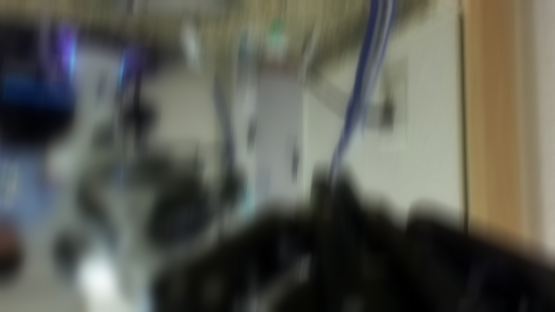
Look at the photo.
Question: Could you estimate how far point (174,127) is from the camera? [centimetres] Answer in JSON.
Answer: {"answer_cm": 220.9}

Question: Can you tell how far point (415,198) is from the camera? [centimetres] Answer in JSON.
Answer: {"answer_cm": 52.5}

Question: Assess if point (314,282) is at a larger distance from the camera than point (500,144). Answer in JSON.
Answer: {"answer": false}

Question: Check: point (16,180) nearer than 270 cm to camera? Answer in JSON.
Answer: {"answer": true}

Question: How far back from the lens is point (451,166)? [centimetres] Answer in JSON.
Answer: {"answer_cm": 46.4}

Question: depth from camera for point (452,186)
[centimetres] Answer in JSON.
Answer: {"answer_cm": 46.3}

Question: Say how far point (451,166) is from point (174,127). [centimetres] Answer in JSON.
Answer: {"answer_cm": 200.7}

